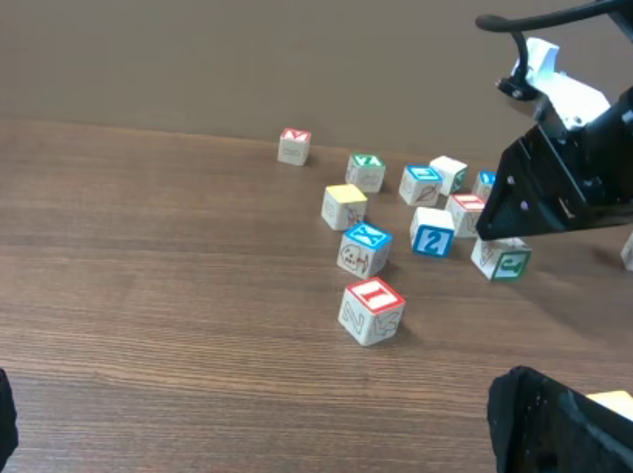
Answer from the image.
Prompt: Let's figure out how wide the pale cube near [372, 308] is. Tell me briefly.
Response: For the pale cube near [372, 308], the width is 4.6 cm.

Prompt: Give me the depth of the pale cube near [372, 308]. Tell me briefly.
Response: The pale cube near [372, 308] has a depth from the camera of 32.4 cm.

